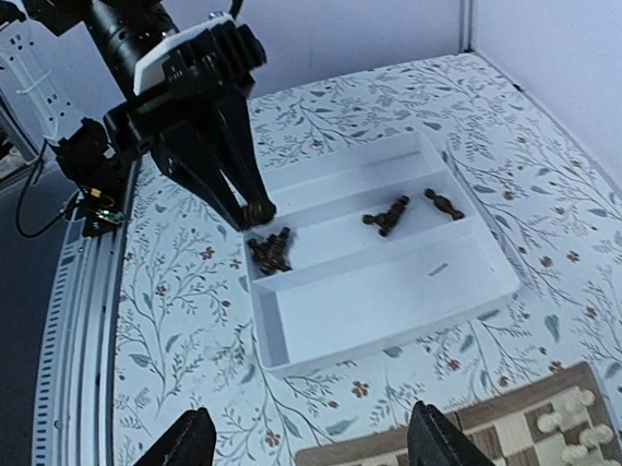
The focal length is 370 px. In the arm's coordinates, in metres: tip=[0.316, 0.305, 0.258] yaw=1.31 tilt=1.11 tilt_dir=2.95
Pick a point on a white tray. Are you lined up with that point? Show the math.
White tray: pixel (361, 293)
Going straight down, the gripper lands at: (350, 464)
Offset right in the picture ≈ 0.023 m
Offset up in the picture ≈ 0.178 m
Picture right, in the arm's axes = (cos(yaw), sin(yaw)) = (cos(1.31), sin(1.31)) = (0.258, 0.966)
Picture up, in the arm's axes = (-sin(yaw), cos(yaw)) = (-0.966, 0.258)
Move = offset right × picture right + offset up × picture up = 0.023 × (0.258, 0.966) + 0.178 × (-0.966, 0.258) = (-0.166, 0.068) m
Goal = tip + move = (0.316, 0.305) + (-0.166, 0.068) = (0.150, 0.373) m
Distance to move = √((-0.166)² + 0.068²) = 0.179 m
Lined up (within 0.02 m)? 0.179 ≥ 0.02, so no
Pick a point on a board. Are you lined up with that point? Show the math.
Board: pixel (500, 425)
Going straight down, the gripper lands at: (350, 464)
Offset right in the picture ≈ 0.131 m
Offset up in the picture ≈ 0.015 m
Picture right, in the arm's axes = (cos(yaw), sin(yaw)) = (cos(1.31), sin(1.31)) = (0.258, 0.966)
Picture up, in the arm's axes = (-sin(yaw), cos(yaw)) = (-0.966, 0.258)
Move = offset right × picture right + offset up × picture up = 0.131 × (0.258, 0.966) + 0.015 × (-0.966, 0.258) = (0.019, 0.130) m
Goal = tip + move = (0.316, 0.305) + (0.019, 0.130) = (0.335, 0.435) m
Distance to move = √(0.019² + 0.130²) = 0.131 m
Lined up (within 0.02 m)? 0.131 ≥ 0.02, so no
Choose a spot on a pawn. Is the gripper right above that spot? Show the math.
Pawn: pixel (548, 421)
Going straight down, the gripper lands at: (350, 464)
Offset right in the picture ≈ 0.174 m
Offset up in the picture ≈ 0.007 m
Picture right, in the arm's axes = (cos(yaw), sin(yaw)) = (cos(1.31), sin(1.31)) = (0.258, 0.966)
Picture up, in the arm's axes = (-sin(yaw), cos(yaw)) = (-0.966, 0.258)
Move = offset right × picture right + offset up × picture up = 0.174 × (0.258, 0.966) + 0.007 × (-0.966, 0.258) = (0.038, 0.170) m
Goal = tip + move = (0.316, 0.305) + (0.038, 0.170) = (0.354, 0.475) m
Distance to move = √(0.038² + 0.170²) = 0.174 m
Lined up (within 0.02 m)? 0.174 ≥ 0.02, so no
